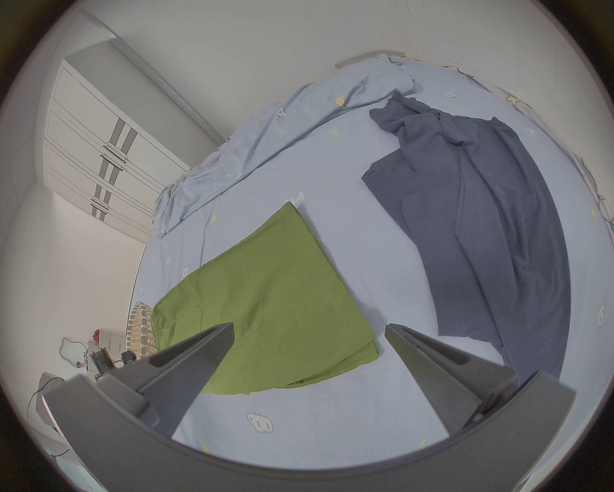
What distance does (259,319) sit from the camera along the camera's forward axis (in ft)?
0.812

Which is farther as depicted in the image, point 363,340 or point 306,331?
point 306,331

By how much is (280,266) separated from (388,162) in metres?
0.263

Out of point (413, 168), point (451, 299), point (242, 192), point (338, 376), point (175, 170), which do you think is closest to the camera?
point (451, 299)

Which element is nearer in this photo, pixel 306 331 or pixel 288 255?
pixel 306 331

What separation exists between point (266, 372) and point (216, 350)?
6.33 inches

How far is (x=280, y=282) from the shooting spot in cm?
26.0

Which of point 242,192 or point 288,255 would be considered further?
point 242,192

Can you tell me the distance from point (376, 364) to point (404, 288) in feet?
0.322

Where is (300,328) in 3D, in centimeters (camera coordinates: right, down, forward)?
(-0.9, 11.3, 21.4)

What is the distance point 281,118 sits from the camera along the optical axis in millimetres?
449

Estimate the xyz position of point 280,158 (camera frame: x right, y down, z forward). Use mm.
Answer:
(-77, -256, 446)

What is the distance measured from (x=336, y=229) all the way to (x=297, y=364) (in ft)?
0.663

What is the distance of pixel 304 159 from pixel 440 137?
0.990 ft

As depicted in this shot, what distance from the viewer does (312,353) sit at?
0.613ft

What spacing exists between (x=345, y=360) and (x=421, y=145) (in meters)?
0.354

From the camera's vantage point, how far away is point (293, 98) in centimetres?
46.5

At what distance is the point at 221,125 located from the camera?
116.5cm

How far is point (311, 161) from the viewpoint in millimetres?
372

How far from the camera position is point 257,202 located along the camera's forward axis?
0.400 m

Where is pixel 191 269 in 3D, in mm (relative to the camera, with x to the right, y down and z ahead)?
(-347, 69, 432)

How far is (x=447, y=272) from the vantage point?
0.159 metres

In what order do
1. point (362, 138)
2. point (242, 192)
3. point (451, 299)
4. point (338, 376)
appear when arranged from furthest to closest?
point (242, 192) > point (362, 138) > point (338, 376) > point (451, 299)
